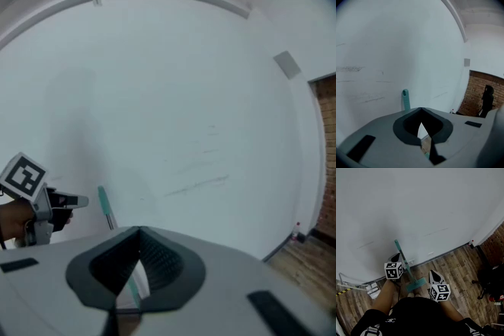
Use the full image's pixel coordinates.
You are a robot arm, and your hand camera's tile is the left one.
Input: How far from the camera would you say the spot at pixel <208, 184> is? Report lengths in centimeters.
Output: 44.8 cm
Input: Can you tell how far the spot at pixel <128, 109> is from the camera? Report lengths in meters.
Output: 0.348 m
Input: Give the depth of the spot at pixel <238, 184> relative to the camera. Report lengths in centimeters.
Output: 48.9 cm
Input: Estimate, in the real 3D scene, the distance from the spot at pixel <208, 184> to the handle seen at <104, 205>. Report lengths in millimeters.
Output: 395 mm
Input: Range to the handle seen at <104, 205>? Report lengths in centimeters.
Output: 34.9 cm
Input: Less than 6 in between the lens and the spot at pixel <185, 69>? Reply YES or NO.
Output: NO
